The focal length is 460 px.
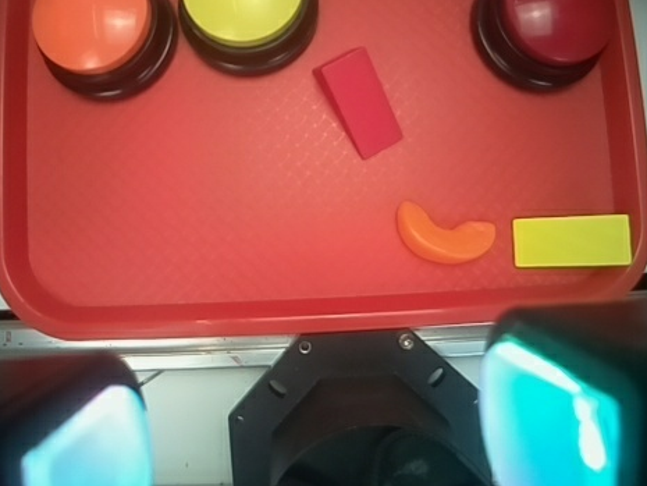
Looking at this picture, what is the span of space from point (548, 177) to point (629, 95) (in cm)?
7.2

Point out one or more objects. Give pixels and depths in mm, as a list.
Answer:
- red tray (304, 279): 288 mm
- yellow wedge (572, 238): 281 mm
- red button (546, 7): 253 mm
- red wedge (361, 102): 277 mm
- orange button (103, 16): 249 mm
- orange crescent (445, 236): 282 mm

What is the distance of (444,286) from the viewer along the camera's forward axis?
289 millimetres

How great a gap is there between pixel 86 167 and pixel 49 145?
29 mm

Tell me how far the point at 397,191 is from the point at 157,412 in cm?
21.0

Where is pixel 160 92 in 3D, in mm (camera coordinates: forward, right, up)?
(283, -103, 95)

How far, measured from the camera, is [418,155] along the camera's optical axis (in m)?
0.288

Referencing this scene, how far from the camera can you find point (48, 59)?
0.843 ft

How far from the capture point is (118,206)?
0.932 ft

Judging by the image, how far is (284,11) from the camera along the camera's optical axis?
25.5 centimetres

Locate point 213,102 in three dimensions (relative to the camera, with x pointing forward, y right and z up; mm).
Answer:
(284, -69, 88)

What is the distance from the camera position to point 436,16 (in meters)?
0.286

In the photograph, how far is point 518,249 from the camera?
0.932ft

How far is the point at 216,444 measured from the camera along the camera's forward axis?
11.85 inches

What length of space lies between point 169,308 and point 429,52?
9.07 inches
